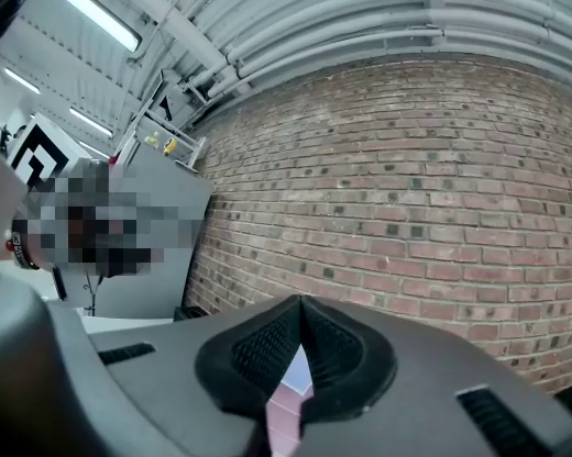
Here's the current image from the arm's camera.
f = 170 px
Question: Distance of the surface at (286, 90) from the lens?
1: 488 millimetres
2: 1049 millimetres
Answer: 2: 1049 millimetres

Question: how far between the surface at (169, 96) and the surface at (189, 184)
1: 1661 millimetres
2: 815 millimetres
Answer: 1: 1661 millimetres

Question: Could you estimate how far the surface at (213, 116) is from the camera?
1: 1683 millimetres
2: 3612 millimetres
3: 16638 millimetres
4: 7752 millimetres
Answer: 1: 1683 millimetres

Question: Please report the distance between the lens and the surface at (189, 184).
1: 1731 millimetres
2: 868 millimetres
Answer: 2: 868 millimetres

